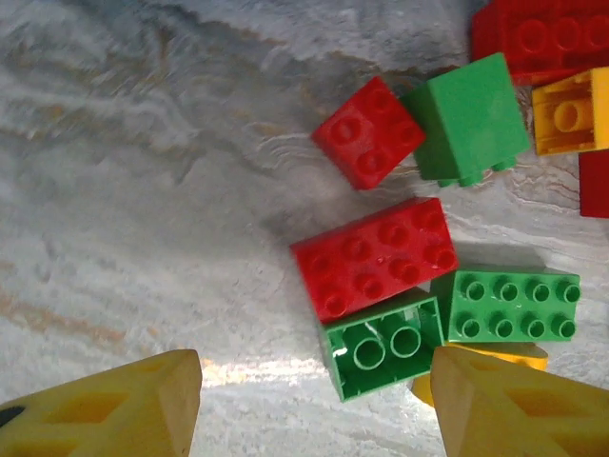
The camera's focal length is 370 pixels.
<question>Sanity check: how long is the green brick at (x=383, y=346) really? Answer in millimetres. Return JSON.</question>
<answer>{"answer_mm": 48}</answer>
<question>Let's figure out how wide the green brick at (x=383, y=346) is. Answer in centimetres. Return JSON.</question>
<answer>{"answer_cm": 3.3}</answer>
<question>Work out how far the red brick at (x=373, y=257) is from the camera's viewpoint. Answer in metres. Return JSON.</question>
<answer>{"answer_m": 0.148}</answer>
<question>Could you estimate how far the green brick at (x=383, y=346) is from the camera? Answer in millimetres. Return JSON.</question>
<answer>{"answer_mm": 159}</answer>
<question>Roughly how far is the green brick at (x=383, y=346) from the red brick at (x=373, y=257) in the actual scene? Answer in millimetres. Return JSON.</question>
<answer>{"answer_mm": 41}</answer>
